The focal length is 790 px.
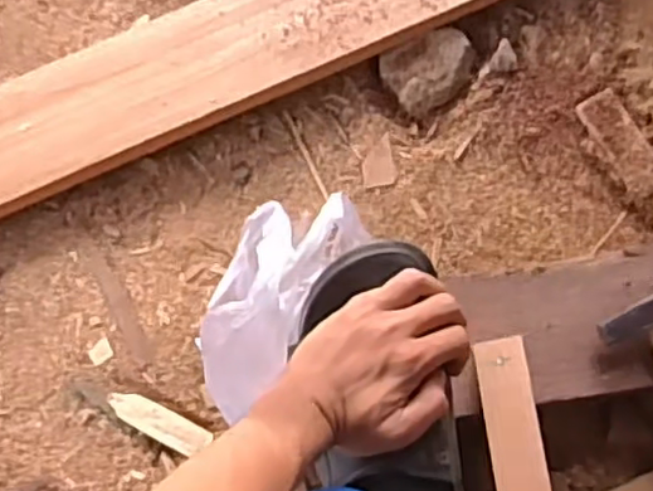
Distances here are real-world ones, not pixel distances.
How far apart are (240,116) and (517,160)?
255 millimetres

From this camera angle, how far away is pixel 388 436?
0.498 meters

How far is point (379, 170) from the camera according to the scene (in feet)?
2.410

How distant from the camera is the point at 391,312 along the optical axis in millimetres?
521

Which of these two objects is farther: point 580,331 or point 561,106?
point 561,106

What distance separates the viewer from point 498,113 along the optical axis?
0.742m

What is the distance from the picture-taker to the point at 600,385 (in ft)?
1.933

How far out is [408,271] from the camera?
536mm

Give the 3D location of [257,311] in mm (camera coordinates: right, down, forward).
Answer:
(-39, 40, 478)

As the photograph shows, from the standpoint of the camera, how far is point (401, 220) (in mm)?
716

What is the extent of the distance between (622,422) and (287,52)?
1.445 feet

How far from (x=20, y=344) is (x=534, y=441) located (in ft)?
1.504

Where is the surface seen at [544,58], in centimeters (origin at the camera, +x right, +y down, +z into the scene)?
(20.9, -17.5, 75.6)

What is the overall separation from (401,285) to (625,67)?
37.5 cm

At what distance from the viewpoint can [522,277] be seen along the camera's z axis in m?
0.621

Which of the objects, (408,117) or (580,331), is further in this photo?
(408,117)

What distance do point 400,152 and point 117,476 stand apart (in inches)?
14.76

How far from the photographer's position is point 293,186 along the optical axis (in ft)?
2.458

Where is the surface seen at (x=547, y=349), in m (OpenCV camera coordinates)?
(0.176, 0.081, 0.602)

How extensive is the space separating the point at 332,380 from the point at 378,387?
0.105 ft
